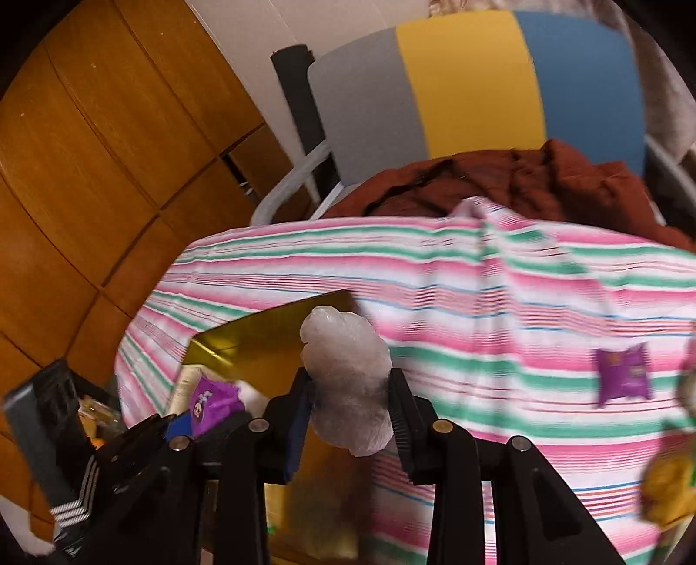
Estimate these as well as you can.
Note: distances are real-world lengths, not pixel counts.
The distance of point (367,211) from point (276,250) is about 233 millimetres.
The depth of point (367,211) minus the depth of point (447,411) comes out to 379 millimetres.
From where the picture was taken, point (486,422) is about 184 millimetres away.
The 3D distance between point (486,422) and point (270,496) comes to 220 millimetres.
Point (408,131) appears at a camera distance of 700 millimetres.
